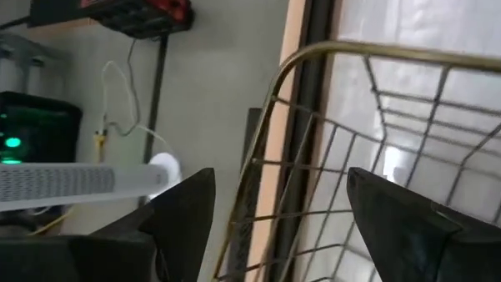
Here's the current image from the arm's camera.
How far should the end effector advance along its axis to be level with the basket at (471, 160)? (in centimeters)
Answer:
6.3 centimeters
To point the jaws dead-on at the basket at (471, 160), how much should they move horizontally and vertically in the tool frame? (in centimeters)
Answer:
right 13.1 centimeters and down 2.1 centimeters
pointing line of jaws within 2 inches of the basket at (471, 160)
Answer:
no
